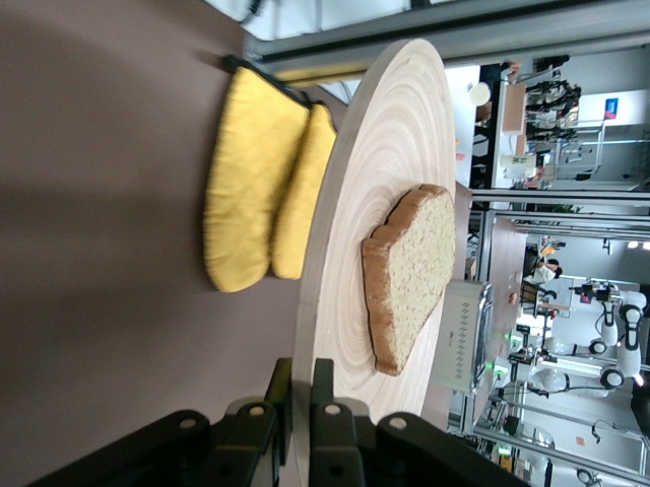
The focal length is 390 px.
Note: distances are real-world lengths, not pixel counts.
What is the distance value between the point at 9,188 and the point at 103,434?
20.4 centimetres

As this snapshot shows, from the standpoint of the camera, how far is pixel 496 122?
2.100 meters

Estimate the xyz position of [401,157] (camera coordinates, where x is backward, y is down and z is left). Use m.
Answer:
(-0.225, -0.052, -0.042)

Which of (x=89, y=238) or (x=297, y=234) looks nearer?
(x=89, y=238)

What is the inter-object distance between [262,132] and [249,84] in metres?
0.050

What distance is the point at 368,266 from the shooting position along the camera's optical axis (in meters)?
0.205

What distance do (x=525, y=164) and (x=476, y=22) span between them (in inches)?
80.28

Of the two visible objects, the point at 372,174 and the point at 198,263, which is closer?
the point at 372,174

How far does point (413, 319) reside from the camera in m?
0.246

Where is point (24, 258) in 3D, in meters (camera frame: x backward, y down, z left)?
(-0.260, 0.007, 0.202)

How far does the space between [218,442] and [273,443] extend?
2.0cm

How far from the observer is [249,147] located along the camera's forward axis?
16.22 inches

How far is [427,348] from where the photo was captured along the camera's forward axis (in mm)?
330

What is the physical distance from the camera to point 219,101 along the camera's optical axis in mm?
391

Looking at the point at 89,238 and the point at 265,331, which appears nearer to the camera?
the point at 89,238

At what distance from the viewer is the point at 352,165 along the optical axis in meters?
0.143

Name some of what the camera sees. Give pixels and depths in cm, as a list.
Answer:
- mitts [260, 194]: 43.5 cm
- plate [376, 182]: 20.3 cm
- toast [410, 275]: 22.9 cm

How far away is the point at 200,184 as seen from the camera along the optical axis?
0.381m
